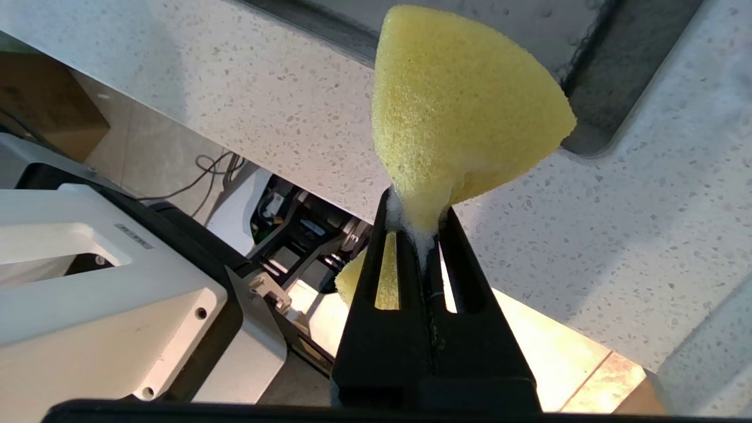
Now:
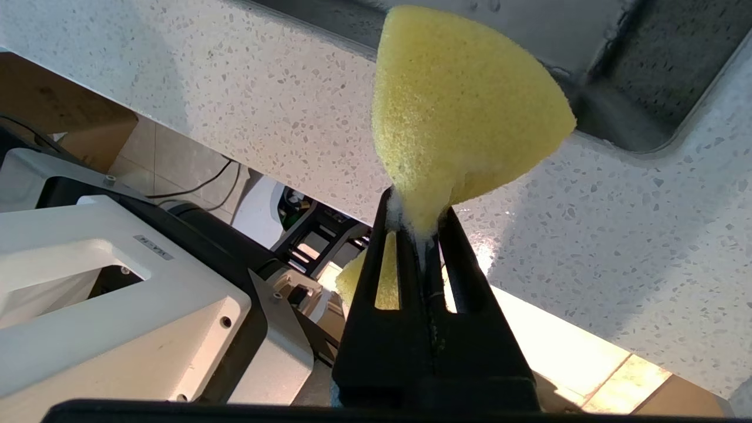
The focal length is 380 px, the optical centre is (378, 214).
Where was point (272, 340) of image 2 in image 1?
[247, 332]
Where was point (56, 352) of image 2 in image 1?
[41, 313]
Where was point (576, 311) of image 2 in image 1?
[532, 294]
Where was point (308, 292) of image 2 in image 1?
[277, 304]
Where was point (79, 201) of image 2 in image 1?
[59, 188]
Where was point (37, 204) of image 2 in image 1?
[16, 187]
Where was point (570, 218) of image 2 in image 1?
[528, 209]
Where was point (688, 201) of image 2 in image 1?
[622, 195]
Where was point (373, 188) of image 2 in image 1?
[358, 178]
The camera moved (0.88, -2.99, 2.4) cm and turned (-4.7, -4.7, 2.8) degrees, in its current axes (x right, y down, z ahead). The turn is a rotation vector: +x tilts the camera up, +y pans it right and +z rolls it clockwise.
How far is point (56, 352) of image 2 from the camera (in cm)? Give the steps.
In image 1: (41, 313)
Lens distortion: small
Corrected for the turn = (41, 313) rotated by (4.7, 4.7, -2.8) degrees = (102, 289)
Parallax in y = 289 - 352 = -63 px
Pixels from centre = 289 - 214 = 75 px
Depth = (focal length × move down - pixels from centre × move ahead) / parallax = (380 × (-2.99) - 75 × 2.4) / (-63) = (-1136.2 - 180) / (-63) = -1316.2 / (-63) = 20.9 cm
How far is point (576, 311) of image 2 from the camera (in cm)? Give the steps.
In image 1: (532, 294)
Lens distortion: small
Corrected for the turn = (532, 294) rotated by (4.7, 4.7, -2.8) degrees = (570, 256)
Parallax in y = 256 - 311 = -55 px
Pixels from centre = 256 - 214 = 42 px
Depth = (focal length × move down - pixels from centre × move ahead) / parallax = (380 × (-2.99) - 42 × 2.4) / (-55) = (-1136.2 - 100.8) / (-55) = -1237 / (-55) = 22.5 cm
